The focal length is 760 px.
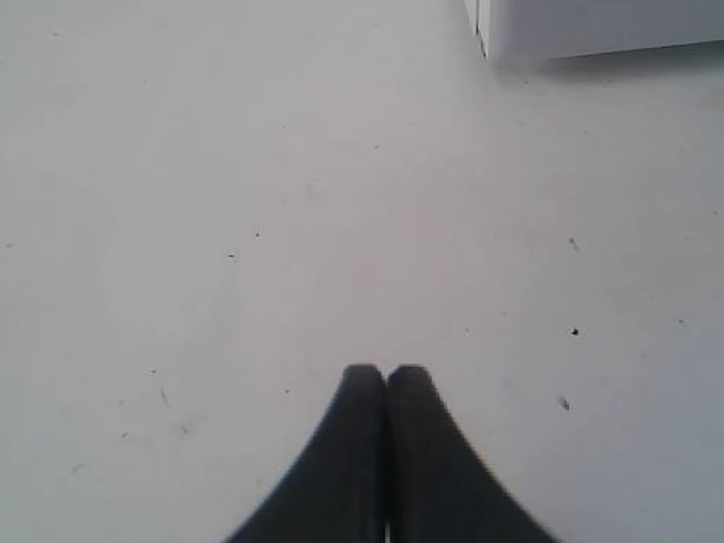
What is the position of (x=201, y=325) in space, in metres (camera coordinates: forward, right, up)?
(0.317, -0.066, -0.022)

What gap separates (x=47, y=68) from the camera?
466 millimetres

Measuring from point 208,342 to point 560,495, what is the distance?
146 millimetres

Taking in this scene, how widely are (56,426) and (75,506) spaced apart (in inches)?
1.41

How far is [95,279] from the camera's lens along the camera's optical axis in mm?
342

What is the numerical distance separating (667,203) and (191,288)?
0.719ft

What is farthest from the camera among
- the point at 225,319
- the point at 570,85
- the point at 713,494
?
the point at 570,85

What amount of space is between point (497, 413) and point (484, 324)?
0.142ft

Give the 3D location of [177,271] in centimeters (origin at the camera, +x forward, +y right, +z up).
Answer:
(34.1, -8.2, 0.0)

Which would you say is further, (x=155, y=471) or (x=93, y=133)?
(x=93, y=133)

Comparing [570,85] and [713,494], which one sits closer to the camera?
[713,494]

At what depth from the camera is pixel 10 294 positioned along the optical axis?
339mm

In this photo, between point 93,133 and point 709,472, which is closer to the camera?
point 709,472

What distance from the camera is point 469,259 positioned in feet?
1.10

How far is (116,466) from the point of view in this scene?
0.891ft

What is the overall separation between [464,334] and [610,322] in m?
0.06

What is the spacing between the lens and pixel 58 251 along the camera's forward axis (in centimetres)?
35.6

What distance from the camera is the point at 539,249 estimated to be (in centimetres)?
33.4

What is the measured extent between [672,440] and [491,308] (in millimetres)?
83

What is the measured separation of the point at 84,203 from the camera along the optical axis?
1.245 ft

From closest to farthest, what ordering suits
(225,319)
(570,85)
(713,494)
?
(713,494)
(225,319)
(570,85)

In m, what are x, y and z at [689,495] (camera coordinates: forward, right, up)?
(0.251, 0.105, -0.072)

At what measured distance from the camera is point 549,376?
11.32 inches
